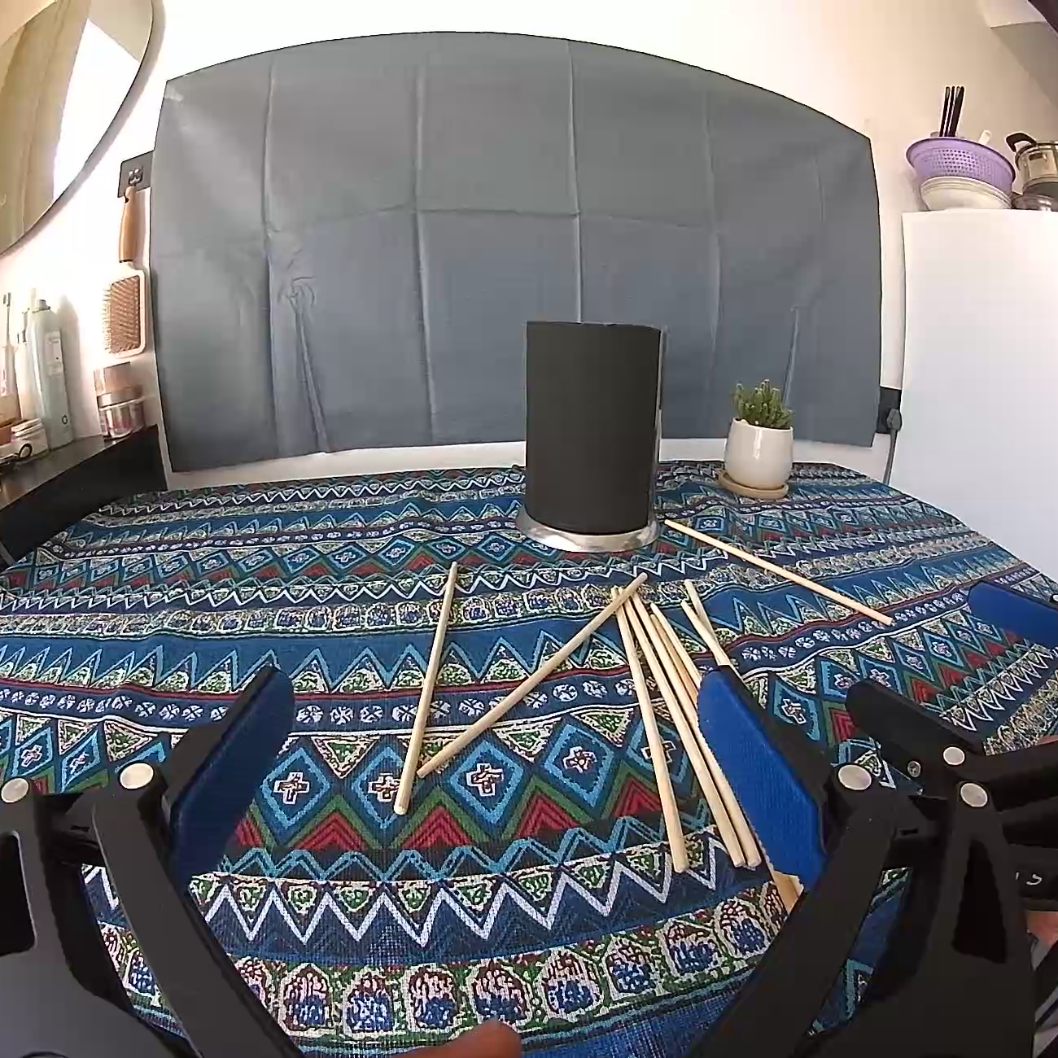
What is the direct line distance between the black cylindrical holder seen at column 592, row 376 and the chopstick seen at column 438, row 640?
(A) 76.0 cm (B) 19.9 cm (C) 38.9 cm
B
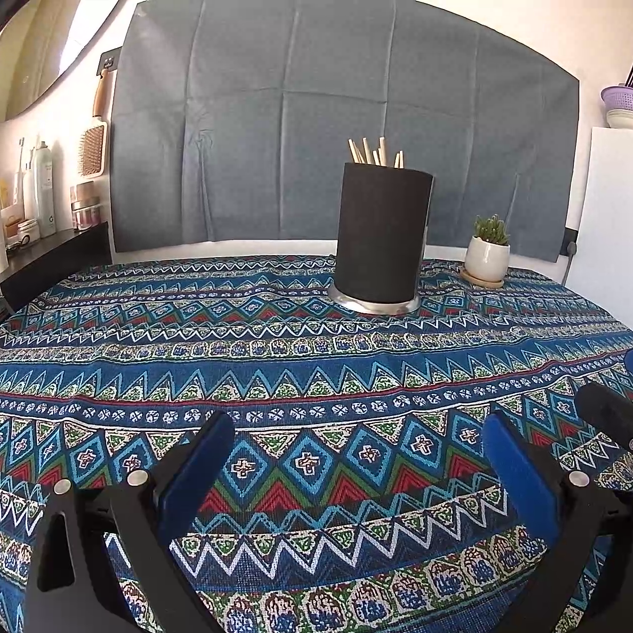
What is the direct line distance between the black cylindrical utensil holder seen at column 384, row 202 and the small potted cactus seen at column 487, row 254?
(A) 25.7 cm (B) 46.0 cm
A
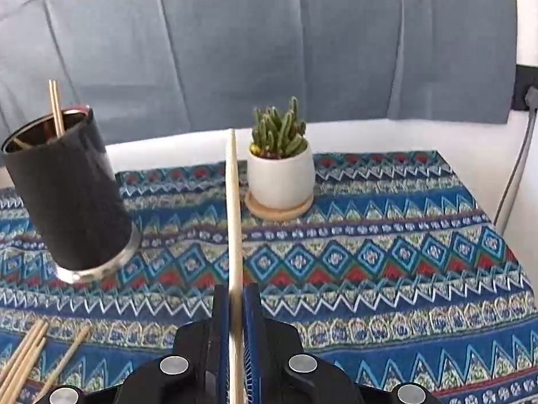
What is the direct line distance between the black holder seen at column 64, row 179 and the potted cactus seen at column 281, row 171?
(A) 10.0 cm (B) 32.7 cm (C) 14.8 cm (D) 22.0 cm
D
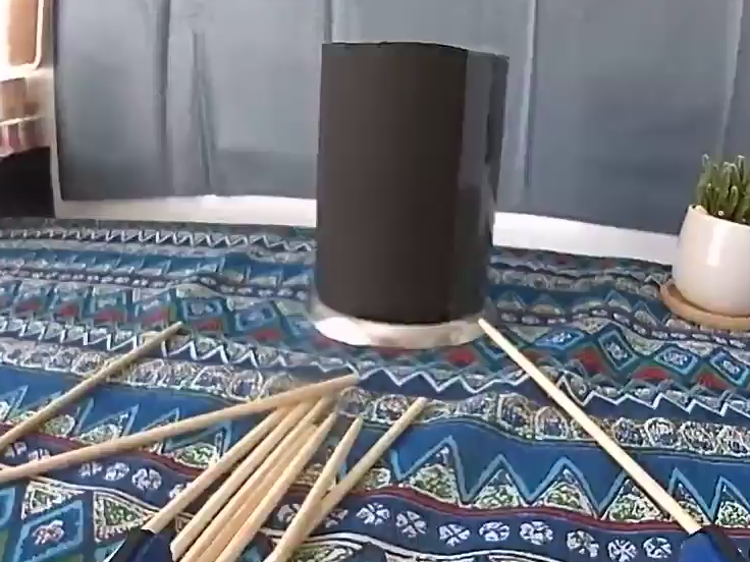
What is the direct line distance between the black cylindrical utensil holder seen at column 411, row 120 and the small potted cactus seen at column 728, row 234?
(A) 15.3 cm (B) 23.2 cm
B
